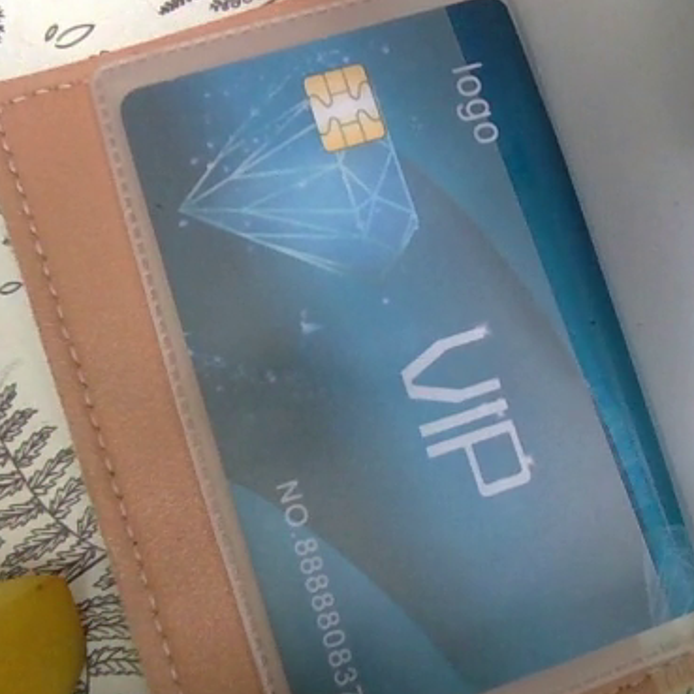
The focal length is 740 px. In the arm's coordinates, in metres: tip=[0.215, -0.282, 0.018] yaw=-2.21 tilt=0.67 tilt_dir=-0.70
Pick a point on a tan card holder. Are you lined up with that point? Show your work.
Tan card holder: at (51, 354)
Spot straight below the gripper: (438, 604)
Offset right in the picture ≈ -0.051 m
Offset up in the picture ≈ 0.032 m
Picture right, in the arm's axes = (cos(yaw), sin(yaw)) = (cos(-2.21), sin(-2.21)) = (-0.597, -0.803)
Picture up, in the arm's axes = (-sin(yaw), cos(yaw)) = (0.803, -0.597)
Move = offset right × picture right + offset up × picture up = -0.051 × (-0.597, -0.803) + 0.032 × (0.803, -0.597) = (0.056, 0.022) m
Target = tip + move = (0.215, -0.282) + (0.056, 0.022) = (0.271, -0.260) m
Length of the move = √(0.056² + 0.022²) = 0.060 m
Lined up (within 0.02 m)? 0.060 ≥ 0.02, so no
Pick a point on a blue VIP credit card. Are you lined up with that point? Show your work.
Blue VIP credit card: at (380, 392)
Spot straight below the gripper: (438, 604)
Offset right in the picture ≈ -0.007 m
Offset up in the picture ≈ 0.027 m
Picture right, in the arm's axes = (cos(yaw), sin(yaw)) = (cos(-2.21), sin(-2.21)) = (-0.597, -0.803)
Picture up, in the arm's axes = (-sin(yaw), cos(yaw)) = (0.803, -0.597)
Move = offset right × picture right + offset up × picture up = -0.007 × (-0.597, -0.803) + 0.027 × (0.803, -0.597) = (0.026, -0.010) m
Target = tip + move = (0.215, -0.282) + (0.026, -0.010) = (0.241, -0.292) m
Length of the move = √(0.026² + (-0.010)²) = 0.028 m
Lined up (within 0.02 m)? 0.028 ≥ 0.02, so no
